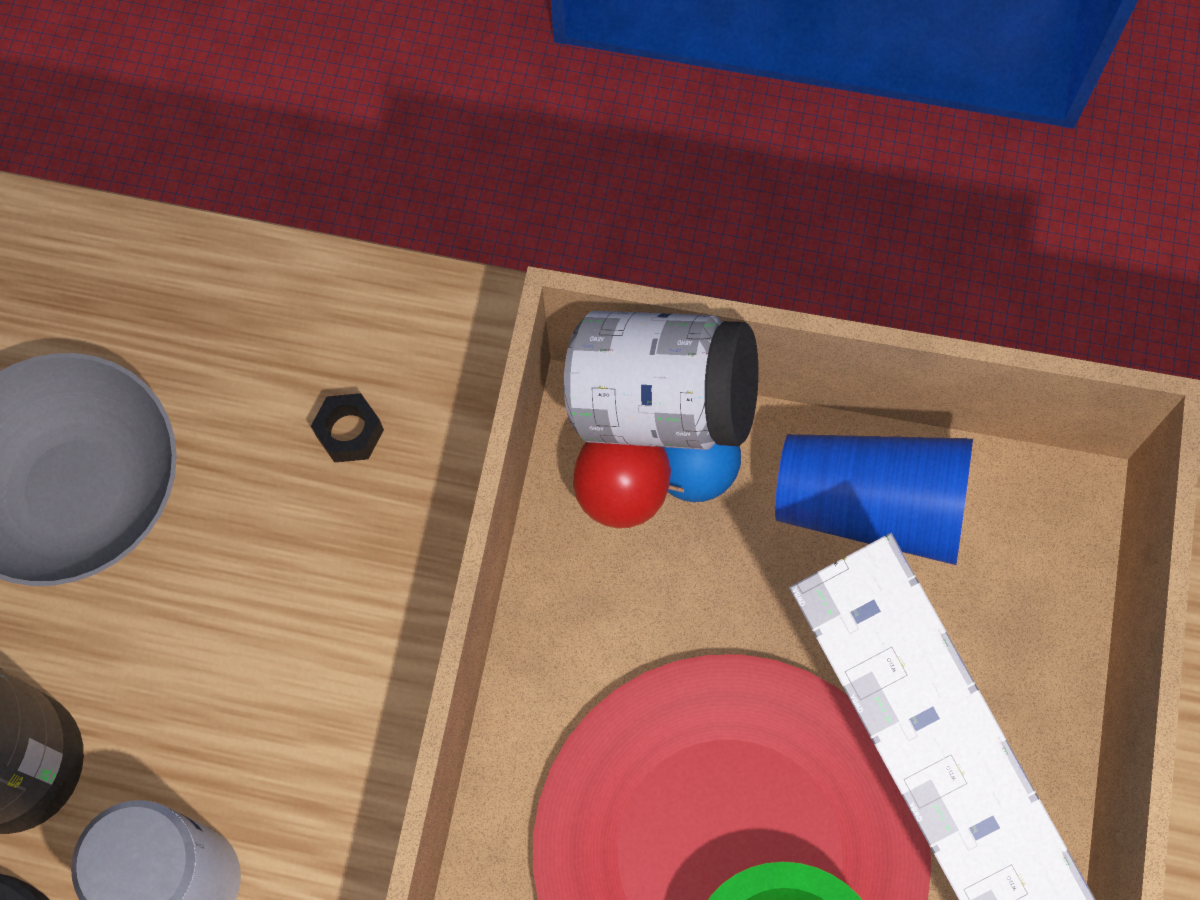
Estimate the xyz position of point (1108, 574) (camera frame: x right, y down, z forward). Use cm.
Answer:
(31.9, 7.8, 106.3)

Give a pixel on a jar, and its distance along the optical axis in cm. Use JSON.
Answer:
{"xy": [661, 380], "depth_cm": 94.1}

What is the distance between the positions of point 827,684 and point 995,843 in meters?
0.206

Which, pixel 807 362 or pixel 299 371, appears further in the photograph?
pixel 299 371

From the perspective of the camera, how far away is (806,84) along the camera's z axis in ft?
6.882

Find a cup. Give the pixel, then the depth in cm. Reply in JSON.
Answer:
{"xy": [877, 489], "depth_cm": 97.3}

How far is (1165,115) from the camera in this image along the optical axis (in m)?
2.077

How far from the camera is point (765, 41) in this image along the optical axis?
82.68 inches

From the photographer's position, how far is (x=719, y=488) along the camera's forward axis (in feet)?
3.435

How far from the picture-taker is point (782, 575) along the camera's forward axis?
1.066 metres

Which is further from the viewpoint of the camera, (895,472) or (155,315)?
(155,315)

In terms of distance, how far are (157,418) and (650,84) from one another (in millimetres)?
1168

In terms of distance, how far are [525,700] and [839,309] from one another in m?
1.061

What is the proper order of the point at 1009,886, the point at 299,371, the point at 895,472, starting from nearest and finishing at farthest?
1. the point at 1009,886
2. the point at 895,472
3. the point at 299,371

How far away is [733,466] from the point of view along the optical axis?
1.046 m

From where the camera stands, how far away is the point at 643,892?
3.285ft

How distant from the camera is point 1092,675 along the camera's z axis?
104.3 centimetres

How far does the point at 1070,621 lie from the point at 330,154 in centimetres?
128.4

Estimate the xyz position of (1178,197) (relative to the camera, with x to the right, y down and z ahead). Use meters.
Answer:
(0.696, -0.304, 2.041)
